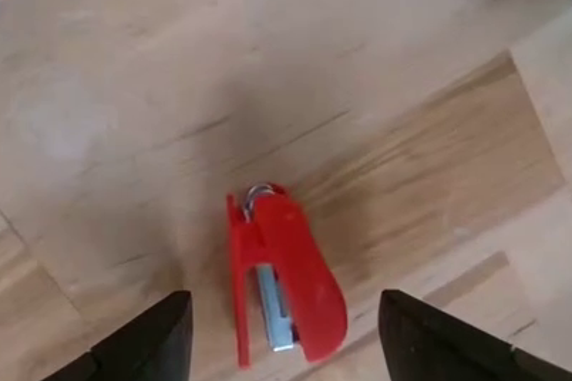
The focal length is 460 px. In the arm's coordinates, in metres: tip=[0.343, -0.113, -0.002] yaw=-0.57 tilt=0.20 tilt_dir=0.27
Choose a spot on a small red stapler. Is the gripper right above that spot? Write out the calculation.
Small red stapler: pixel (283, 275)
Where the gripper would land: (293, 307)
Error right in the picture ≈ -0.005 m
Error up in the picture ≈ 0.012 m
Picture right, in the arm's axes = (cos(yaw), sin(yaw)) = (cos(-0.57), sin(-0.57)) = (0.842, -0.540)
Picture up, in the arm's axes = (-sin(yaw), cos(yaw)) = (0.540, 0.842)
Move = error right × picture right + error up × picture up = -0.005 × (0.842, -0.540) + 0.012 × (0.540, 0.842) = (0.002, 0.013) m
New position = tip + move = (0.343, -0.113) + (0.002, 0.013) = (0.345, -0.100) m
Distance to move = √(0.002² + 0.013²) = 0.013 m
Lined up (within 0.02 m)? 0.013 < 0.02, so yes
